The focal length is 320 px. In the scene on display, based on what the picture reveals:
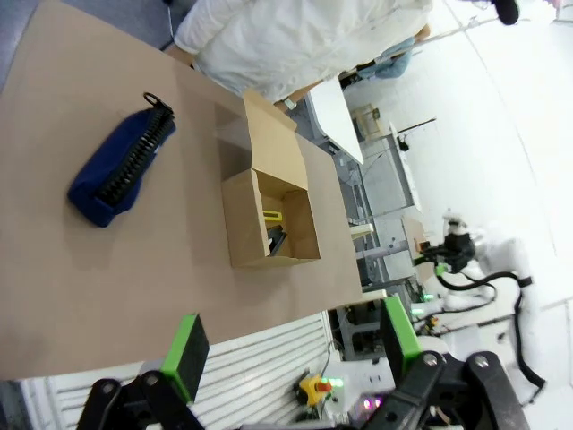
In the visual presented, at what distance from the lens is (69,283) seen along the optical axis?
34.7cm

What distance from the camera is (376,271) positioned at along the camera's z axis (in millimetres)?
3547

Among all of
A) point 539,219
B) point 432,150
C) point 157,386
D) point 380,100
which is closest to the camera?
point 157,386

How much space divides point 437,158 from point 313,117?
340.5 centimetres

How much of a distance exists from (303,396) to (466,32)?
5297 millimetres

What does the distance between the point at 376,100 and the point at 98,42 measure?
479.3 cm

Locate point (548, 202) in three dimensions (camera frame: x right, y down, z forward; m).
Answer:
(3.357, -0.216, 3.194)

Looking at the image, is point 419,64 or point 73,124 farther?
point 419,64

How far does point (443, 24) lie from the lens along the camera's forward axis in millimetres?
4003

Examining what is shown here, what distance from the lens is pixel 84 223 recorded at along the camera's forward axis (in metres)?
0.388

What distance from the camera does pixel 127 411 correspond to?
8.7 centimetres

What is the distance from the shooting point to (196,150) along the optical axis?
634mm

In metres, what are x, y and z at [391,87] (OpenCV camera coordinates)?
(1.612, -2.036, 4.532)

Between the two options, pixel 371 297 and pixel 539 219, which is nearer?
pixel 371 297

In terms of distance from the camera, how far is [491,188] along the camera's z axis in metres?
3.664

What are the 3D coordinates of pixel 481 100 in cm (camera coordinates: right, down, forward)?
(272.5, -166.8, 376.6)

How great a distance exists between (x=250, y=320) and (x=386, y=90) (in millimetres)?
4791

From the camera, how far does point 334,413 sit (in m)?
0.986

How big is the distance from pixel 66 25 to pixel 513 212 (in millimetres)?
4524

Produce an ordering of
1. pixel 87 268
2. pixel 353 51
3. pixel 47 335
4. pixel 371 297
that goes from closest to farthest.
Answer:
pixel 47 335
pixel 87 268
pixel 353 51
pixel 371 297

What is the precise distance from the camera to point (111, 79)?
47.8cm

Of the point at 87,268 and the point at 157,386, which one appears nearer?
the point at 157,386

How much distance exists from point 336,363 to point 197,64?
41.18 inches
